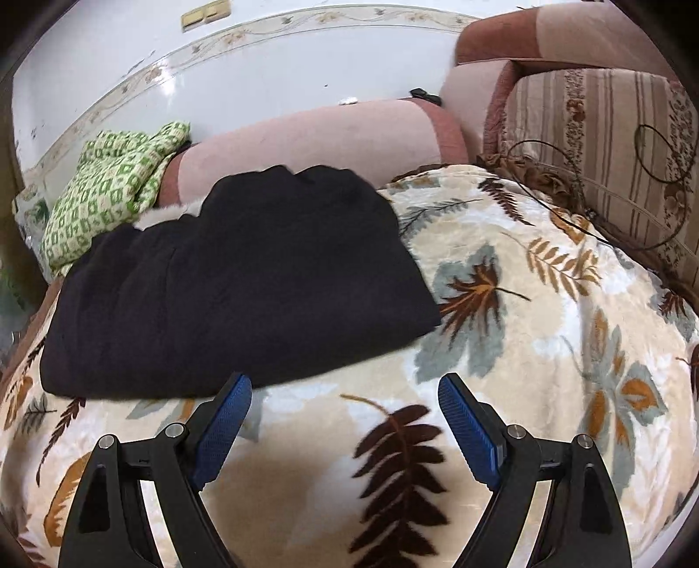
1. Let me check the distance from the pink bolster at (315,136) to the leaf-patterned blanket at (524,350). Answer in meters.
0.567 m
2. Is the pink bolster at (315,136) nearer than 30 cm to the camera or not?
no
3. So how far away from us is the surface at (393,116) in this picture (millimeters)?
525 mm
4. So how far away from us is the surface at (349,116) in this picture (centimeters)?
52.5 cm
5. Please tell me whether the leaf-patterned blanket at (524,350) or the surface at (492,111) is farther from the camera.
the surface at (492,111)
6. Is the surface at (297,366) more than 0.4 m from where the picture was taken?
no
